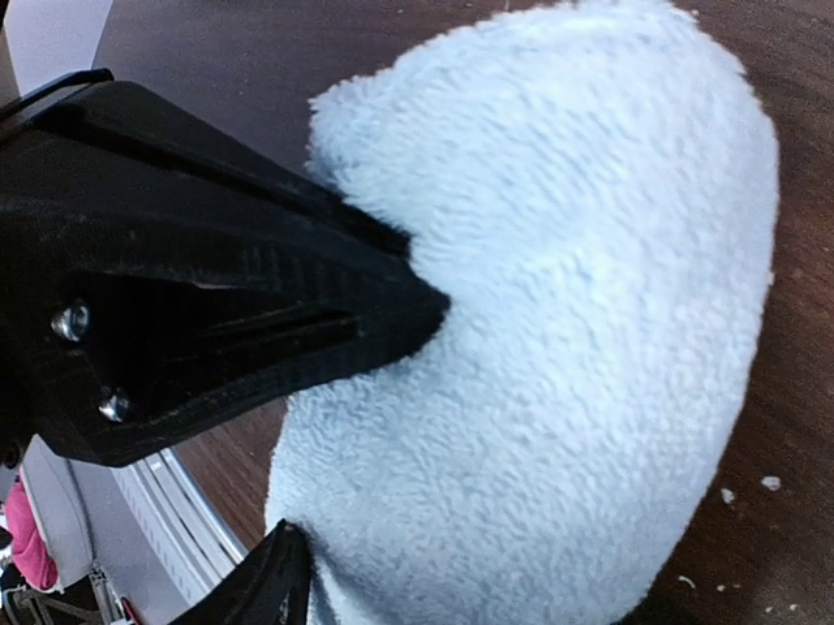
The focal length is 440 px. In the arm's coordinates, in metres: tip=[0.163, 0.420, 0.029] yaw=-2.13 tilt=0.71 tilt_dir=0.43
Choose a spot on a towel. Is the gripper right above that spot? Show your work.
Towel: pixel (571, 156)
Spot straight below the gripper: (430, 546)
Gap right in the picture: about 0.034 m
Gap up in the picture: about 0.080 m
Picture right, in the arm's axes = (cos(yaw), sin(yaw)) = (cos(-2.13), sin(-2.13)) = (-0.531, -0.848)
Picture up, in the arm's axes = (-sin(yaw), cos(yaw)) = (0.848, -0.531)
Move = gap right * picture right + gap up * picture up = 0.034 * (-0.531, -0.848) + 0.080 * (0.848, -0.531) = (0.050, -0.071) m
Goal = tip + move = (0.163, 0.420) + (0.050, -0.071) = (0.213, 0.349) m
Length of the move = sqrt(0.050^2 + (-0.071)^2) = 0.087 m
Lined up (within 0.02 m)? 0.087 >= 0.02, so no
